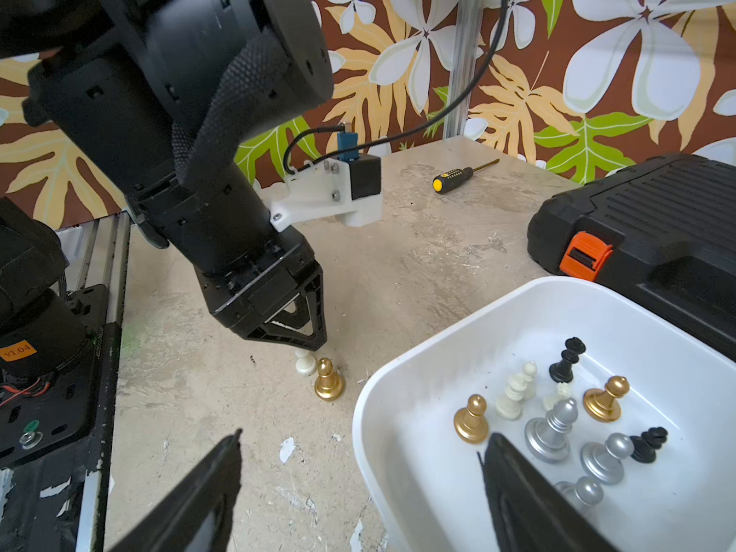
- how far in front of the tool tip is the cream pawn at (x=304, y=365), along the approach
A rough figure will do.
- 16cm
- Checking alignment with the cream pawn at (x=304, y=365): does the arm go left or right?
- Left
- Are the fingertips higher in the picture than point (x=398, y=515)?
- Yes
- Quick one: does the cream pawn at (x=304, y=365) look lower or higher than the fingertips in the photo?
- Higher
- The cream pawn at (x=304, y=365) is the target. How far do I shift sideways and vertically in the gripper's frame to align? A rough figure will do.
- Left: 5cm and down: 11cm
